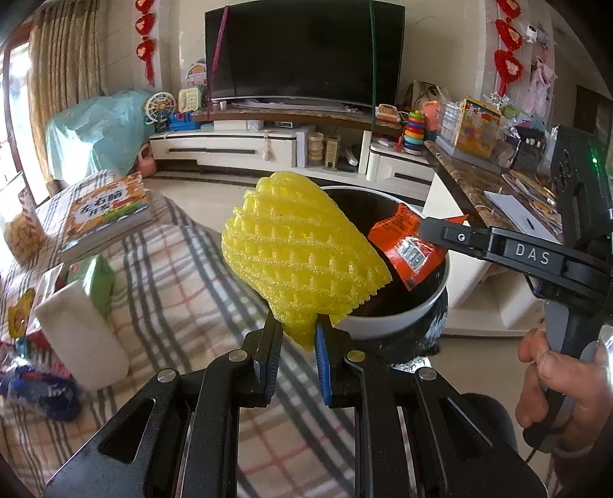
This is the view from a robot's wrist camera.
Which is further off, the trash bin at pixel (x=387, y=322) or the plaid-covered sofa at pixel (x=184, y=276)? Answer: plaid-covered sofa
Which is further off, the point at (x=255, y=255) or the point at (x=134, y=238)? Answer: point at (x=134, y=238)
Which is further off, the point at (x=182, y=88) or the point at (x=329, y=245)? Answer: point at (x=182, y=88)
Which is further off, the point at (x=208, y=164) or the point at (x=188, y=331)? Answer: point at (x=208, y=164)
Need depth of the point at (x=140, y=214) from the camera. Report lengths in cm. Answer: 26.7
